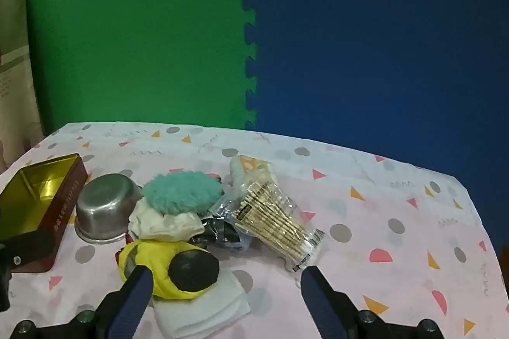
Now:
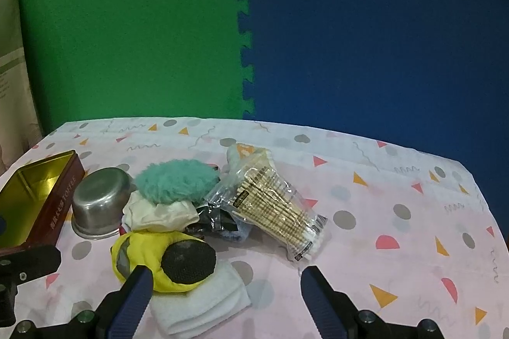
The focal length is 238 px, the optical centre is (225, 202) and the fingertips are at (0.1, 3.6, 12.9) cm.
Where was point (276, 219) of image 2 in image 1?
[277, 232]
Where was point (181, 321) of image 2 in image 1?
[185, 326]
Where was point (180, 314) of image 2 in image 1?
[184, 319]
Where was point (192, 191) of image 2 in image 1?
[198, 203]
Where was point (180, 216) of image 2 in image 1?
[186, 227]
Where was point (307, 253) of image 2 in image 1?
[305, 264]
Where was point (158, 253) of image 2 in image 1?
[165, 262]
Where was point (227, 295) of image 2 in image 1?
[229, 303]
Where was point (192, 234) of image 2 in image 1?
[197, 244]
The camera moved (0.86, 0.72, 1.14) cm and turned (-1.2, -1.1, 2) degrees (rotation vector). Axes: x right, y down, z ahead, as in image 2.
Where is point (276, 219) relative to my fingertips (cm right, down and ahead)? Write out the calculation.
Match in image 1: (277, 232)
Lens distortion: small
Corrected for the turn = (277, 232) rotated by (1.2, 1.1, -2) degrees = (283, 225)
Disparity in x = 283 - 276 = 7 px, too small to triangulate
Depth by eye ≈ 22.7 cm
Right of the camera = (x - centre x) * depth / focal length = (276 - 225) * 22.7 / 238 = 4.9 cm
Down from the camera = (y - centre y) * depth / focal length = (219 - 202) * 22.7 / 238 = 1.6 cm
Offset = (right, down, depth) - fingertips = (4.9, 1.6, 22.7) - (0.1, 3.6, 12.9) = (4.8, -2.0, 9.8) cm
Between the fingers? no
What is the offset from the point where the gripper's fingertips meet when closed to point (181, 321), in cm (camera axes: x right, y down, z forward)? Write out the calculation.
Match in image 1: (185, 326)
Lens distortion: too large to triangulate
Depth by eye ≈ 17.0 cm
Right of the camera ≈ -3.5 cm
Down from the camera ≈ 9.4 cm
Offset = (right, down, depth) - fingertips = (-3.5, 9.4, 17.0) - (0.1, 3.6, 12.9) = (-3.6, 5.8, 4.1) cm
Between the fingers? no
